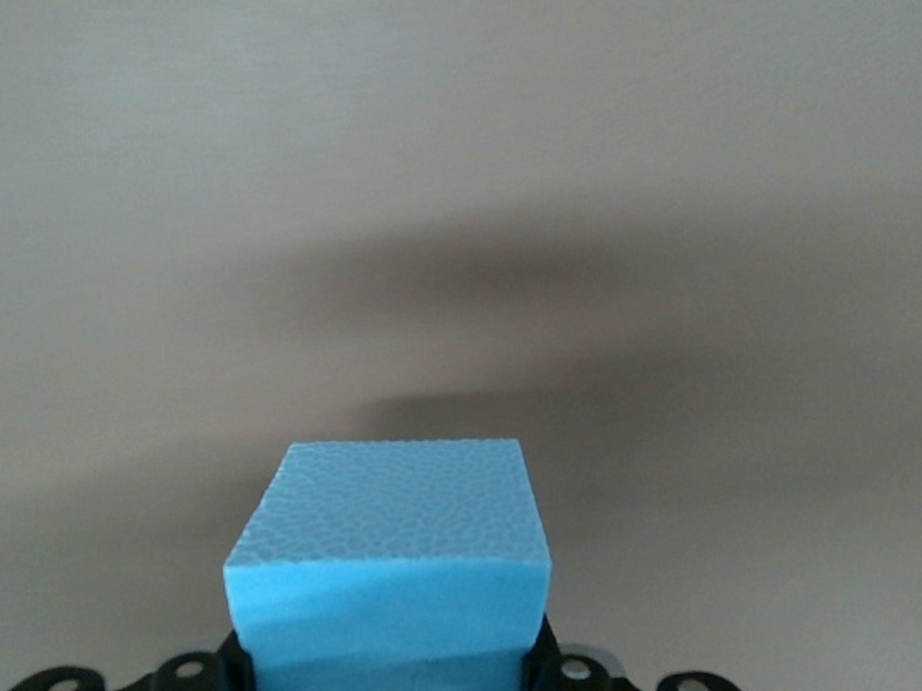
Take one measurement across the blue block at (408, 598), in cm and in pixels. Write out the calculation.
Physical size ≈ 5.6 cm
Endpoints: (228, 598), (545, 598)
Apparent size = 545 − 228 = 317 px
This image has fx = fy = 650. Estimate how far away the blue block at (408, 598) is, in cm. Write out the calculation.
Depth = focal length × physical size ÷ apparent size = 650 × 5.6 ÷ 317 = 11.5 cm
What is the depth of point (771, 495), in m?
0.257
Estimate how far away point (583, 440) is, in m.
0.241
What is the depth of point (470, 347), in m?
0.225
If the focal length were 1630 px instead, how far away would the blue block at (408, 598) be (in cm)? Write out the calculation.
Depth = focal length × physical size ÷ apparent size = 1630 × 5.6 ÷ 317 = 28.8 cm
